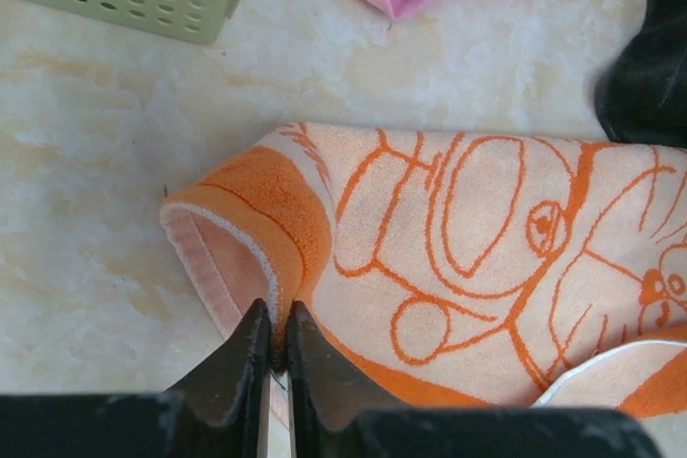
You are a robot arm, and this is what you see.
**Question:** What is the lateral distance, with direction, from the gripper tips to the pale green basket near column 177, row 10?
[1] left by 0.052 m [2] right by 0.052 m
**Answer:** 1

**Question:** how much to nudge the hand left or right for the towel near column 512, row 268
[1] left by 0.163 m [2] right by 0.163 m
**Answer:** 2

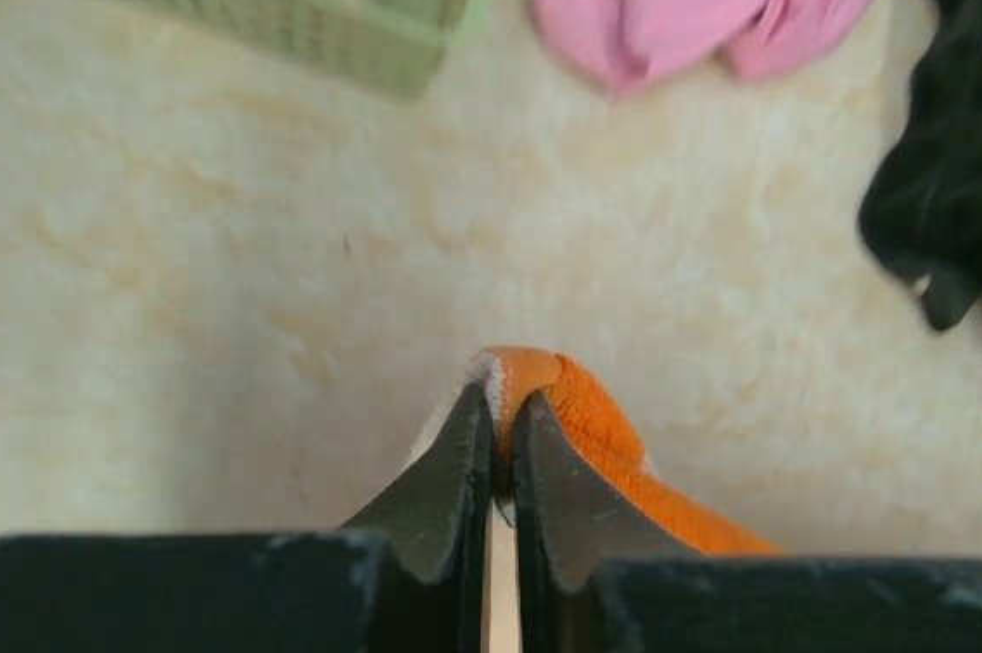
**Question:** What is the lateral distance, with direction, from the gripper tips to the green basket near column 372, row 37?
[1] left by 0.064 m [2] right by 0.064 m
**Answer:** 1

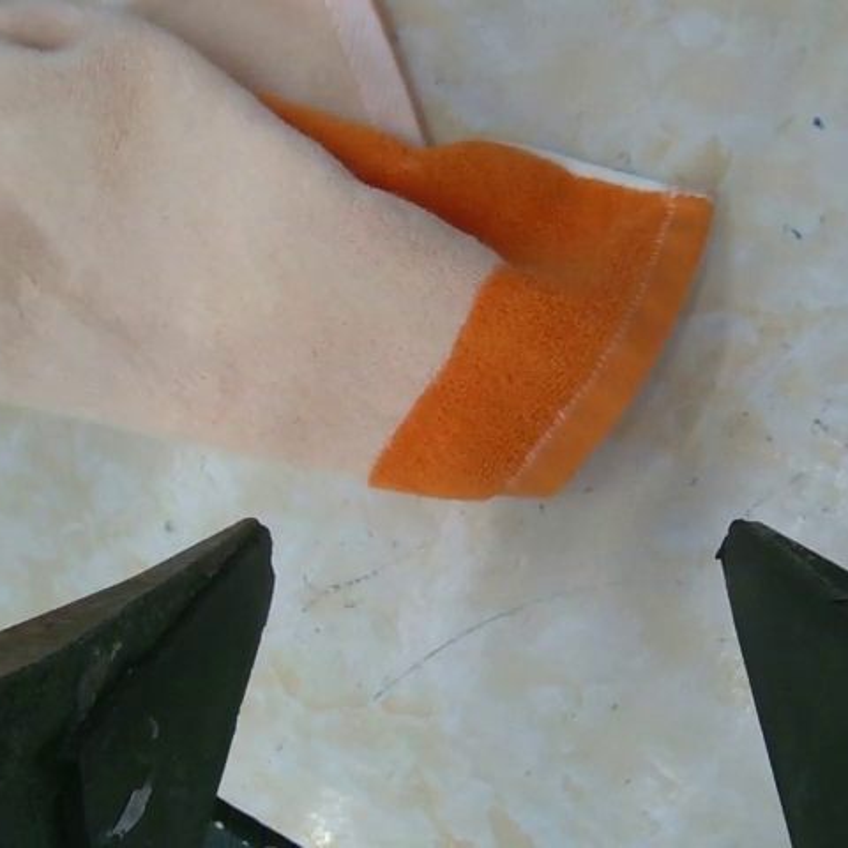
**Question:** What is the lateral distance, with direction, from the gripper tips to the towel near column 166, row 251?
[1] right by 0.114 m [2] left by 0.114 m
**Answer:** 2

